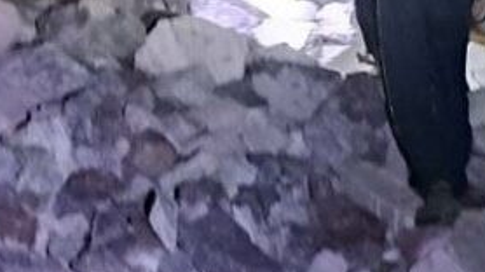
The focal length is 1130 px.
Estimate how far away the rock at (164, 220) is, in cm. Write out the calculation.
Edges: (163, 190), (165, 248)
Actual span ≈ 25.5 cm
Apparent span = √((165 - 163)² + (248 - 190)²) = 58 px
Depth = focal length × actual span / apparent span = 1130 × 25.5 / 58 = 496.8 cm
